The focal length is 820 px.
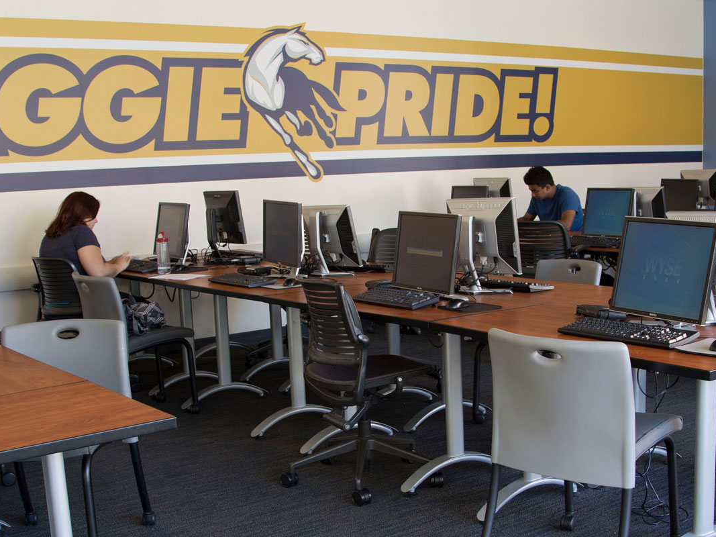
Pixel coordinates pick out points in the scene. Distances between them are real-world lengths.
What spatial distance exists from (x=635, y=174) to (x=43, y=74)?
633 cm

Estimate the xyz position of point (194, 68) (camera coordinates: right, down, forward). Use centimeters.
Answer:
(-126, -155, 641)

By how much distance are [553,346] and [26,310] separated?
15.5 feet

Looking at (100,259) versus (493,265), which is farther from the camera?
(100,259)

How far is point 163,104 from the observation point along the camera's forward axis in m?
6.32

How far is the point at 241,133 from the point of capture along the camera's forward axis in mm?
6656

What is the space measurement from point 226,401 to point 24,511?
5.42 ft

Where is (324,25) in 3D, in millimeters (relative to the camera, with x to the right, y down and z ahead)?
(-280, -2046, 6931)

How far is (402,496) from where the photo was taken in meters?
3.36

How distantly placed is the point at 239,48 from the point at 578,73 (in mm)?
3899

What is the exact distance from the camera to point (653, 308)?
114 inches

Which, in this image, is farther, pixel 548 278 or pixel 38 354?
pixel 548 278

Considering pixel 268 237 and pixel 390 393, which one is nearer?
pixel 390 393

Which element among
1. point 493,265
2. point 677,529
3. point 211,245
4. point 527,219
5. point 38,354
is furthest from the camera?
point 527,219

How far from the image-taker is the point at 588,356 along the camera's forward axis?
7.28 ft

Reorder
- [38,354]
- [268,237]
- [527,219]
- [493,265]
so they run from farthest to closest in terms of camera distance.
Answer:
[527,219] > [268,237] > [493,265] > [38,354]

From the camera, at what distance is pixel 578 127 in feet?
28.5

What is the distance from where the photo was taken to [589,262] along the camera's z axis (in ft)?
14.0

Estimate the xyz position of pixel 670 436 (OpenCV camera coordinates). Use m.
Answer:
(1.02, 0.55, 2.61)

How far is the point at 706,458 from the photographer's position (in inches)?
98.3

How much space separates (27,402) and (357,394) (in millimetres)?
1380

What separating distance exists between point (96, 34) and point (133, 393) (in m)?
2.62

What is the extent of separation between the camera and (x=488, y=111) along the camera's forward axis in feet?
26.4
